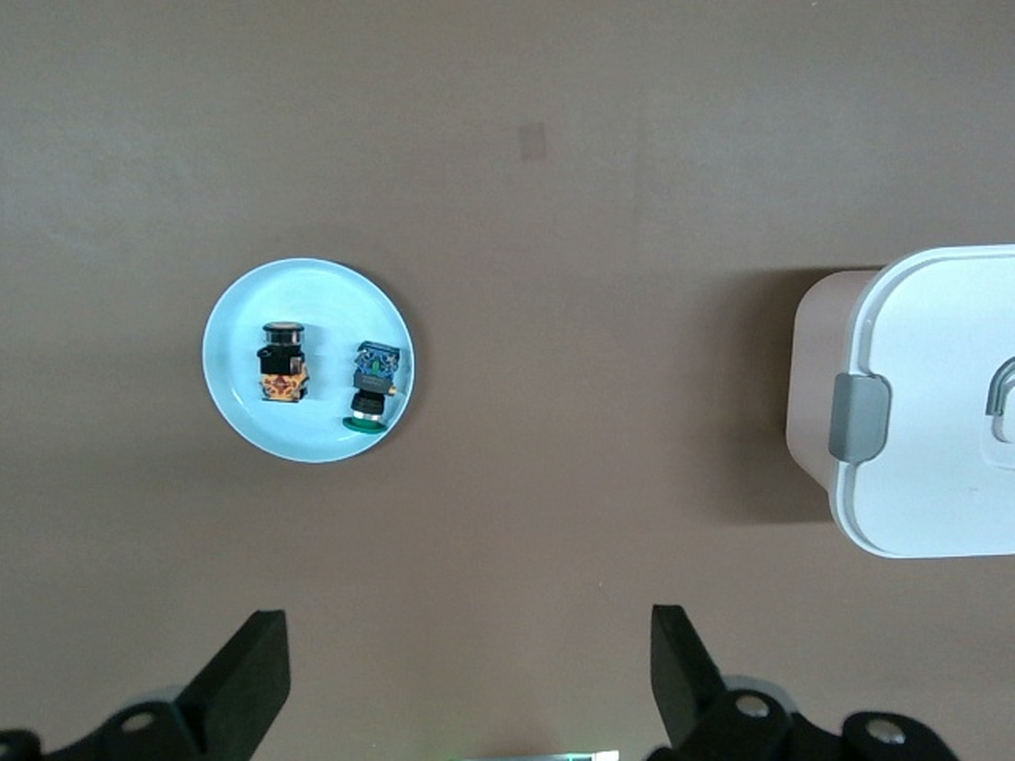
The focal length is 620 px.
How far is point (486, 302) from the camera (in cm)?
55.8
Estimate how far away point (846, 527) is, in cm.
46.6
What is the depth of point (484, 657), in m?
0.642
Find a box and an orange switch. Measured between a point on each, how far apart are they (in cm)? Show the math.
Box: at (936, 476), depth: about 45.0 cm
Orange switch: at (283, 367), depth: about 53.1 cm
Difference in the image plane: about 51.9 cm
Depth difference = 53.1 - 45.0 = 8.1 cm
Total distance = sqrt(difference in the image plane^2 + depth difference^2) = sqrt(51.9^2 + 8.1^2) = 52.5 cm
